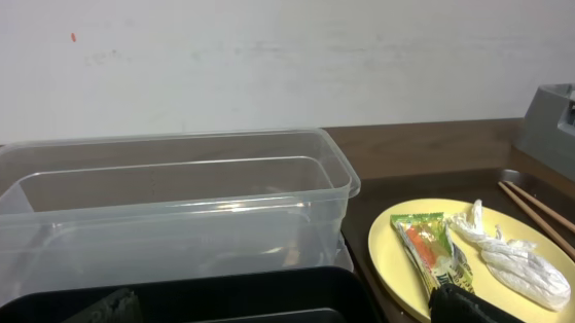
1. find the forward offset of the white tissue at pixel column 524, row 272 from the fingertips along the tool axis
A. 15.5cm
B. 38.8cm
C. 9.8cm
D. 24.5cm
A
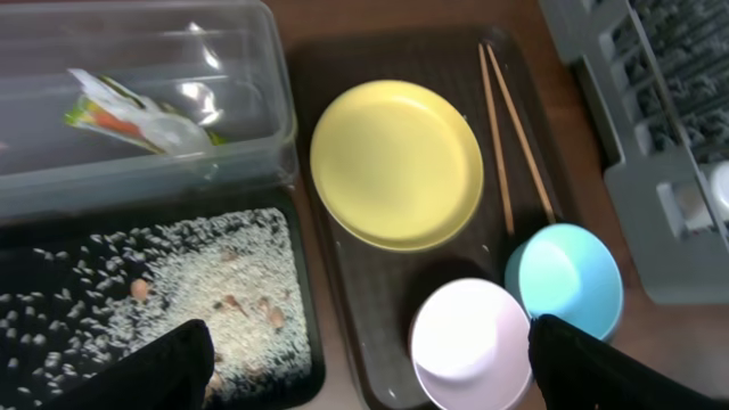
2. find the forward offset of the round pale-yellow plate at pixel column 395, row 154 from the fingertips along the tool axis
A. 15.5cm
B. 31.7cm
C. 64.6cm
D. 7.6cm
B
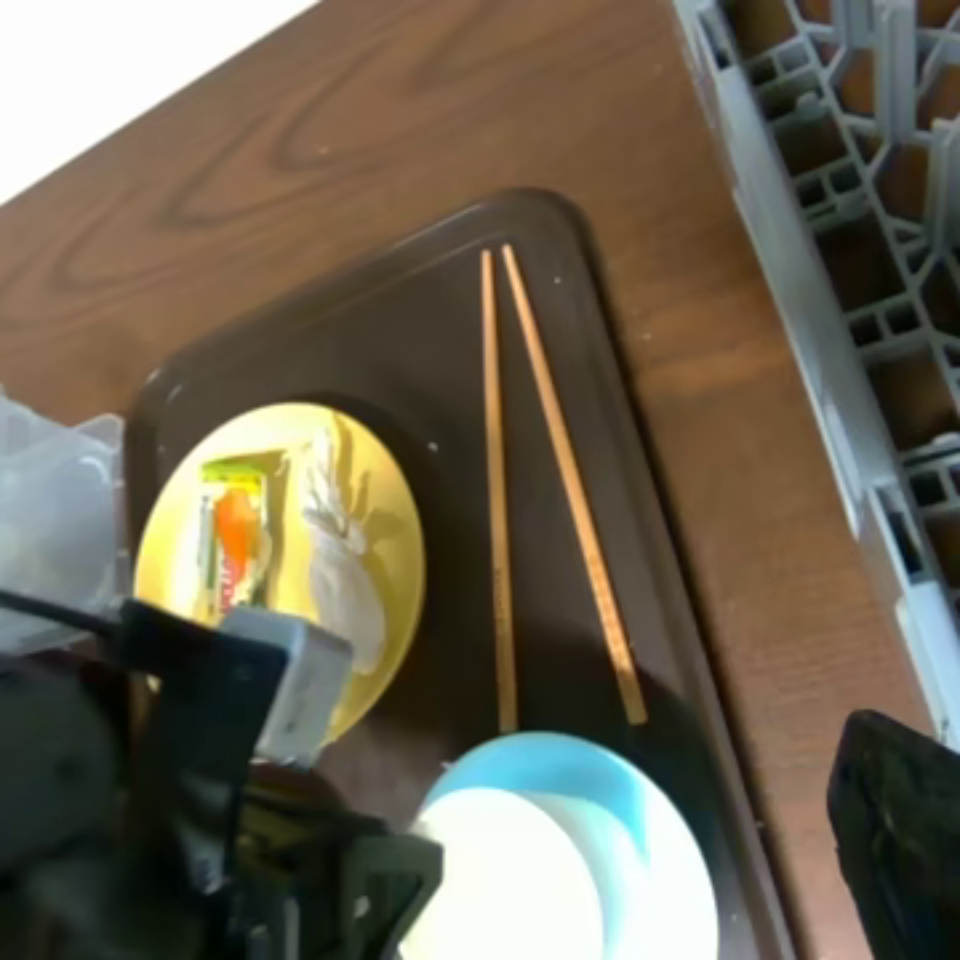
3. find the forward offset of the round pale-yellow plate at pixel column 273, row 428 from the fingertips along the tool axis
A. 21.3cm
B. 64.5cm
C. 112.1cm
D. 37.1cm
D
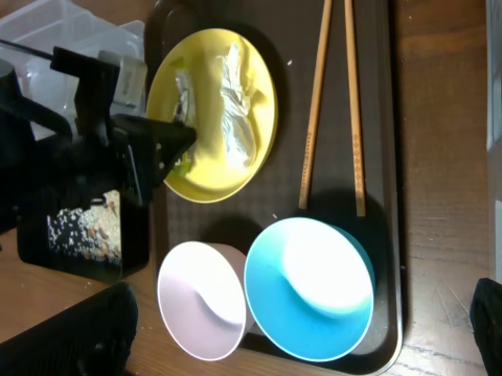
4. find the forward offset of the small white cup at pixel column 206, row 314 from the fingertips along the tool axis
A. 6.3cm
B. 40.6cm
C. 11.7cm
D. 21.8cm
D
